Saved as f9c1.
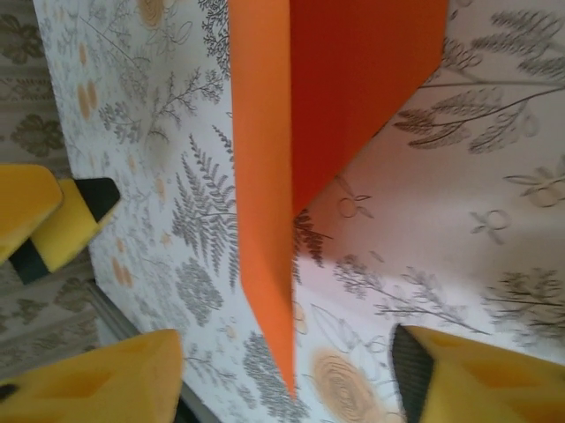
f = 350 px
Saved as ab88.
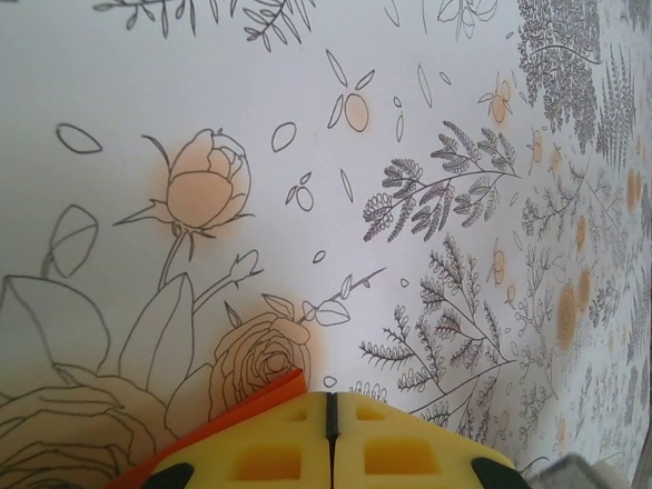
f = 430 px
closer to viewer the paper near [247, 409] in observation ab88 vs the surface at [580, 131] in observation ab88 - The paper near [247, 409] in observation ab88.
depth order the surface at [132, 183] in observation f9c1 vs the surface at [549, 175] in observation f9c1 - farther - The surface at [132, 183] in observation f9c1.
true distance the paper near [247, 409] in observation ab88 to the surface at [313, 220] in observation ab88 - 4.2 centimetres.
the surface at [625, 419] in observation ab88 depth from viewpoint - 40.0 centimetres.
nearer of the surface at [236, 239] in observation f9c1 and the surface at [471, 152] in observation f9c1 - The surface at [471, 152] in observation f9c1.
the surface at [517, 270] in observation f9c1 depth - 9.4 centimetres.
